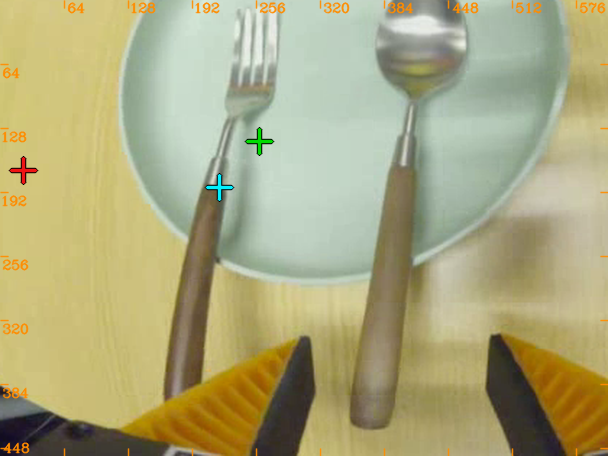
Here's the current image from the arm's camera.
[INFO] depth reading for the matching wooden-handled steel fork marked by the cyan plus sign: 176 mm
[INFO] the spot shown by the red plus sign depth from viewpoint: 268 mm
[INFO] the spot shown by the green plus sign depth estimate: 198 mm
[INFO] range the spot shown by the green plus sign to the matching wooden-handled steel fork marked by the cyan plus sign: 36 mm
